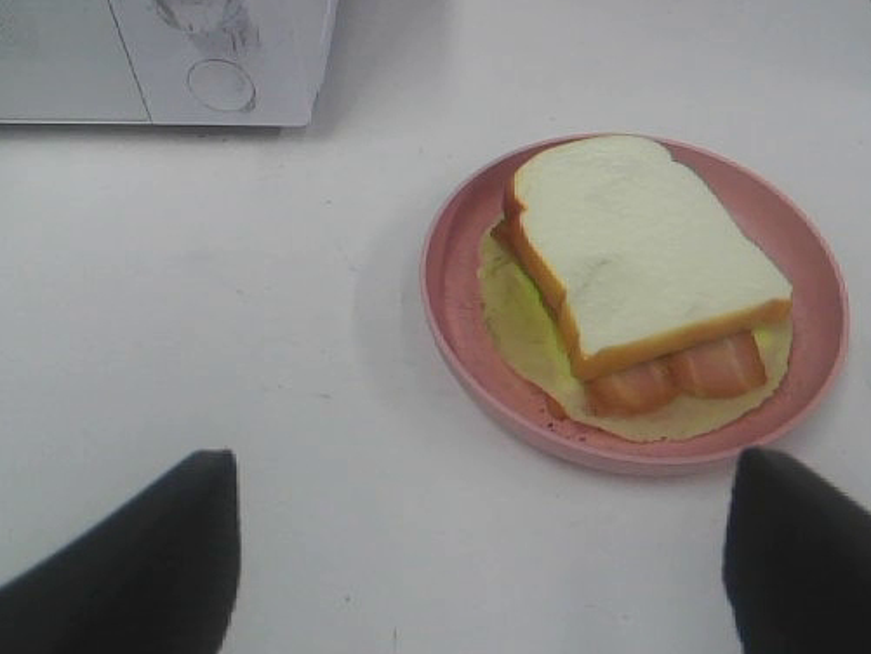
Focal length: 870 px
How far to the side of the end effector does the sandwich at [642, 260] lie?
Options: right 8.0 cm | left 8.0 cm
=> right 8.0 cm
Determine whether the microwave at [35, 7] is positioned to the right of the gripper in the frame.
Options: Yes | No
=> No
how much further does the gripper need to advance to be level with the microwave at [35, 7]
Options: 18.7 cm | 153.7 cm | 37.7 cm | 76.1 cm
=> 37.7 cm
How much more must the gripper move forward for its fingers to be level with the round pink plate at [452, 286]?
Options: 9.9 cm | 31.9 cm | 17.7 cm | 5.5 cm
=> 31.9 cm
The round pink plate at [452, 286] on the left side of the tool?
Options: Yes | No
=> Yes
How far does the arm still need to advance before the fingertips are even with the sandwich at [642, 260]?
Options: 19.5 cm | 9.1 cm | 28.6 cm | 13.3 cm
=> 28.6 cm
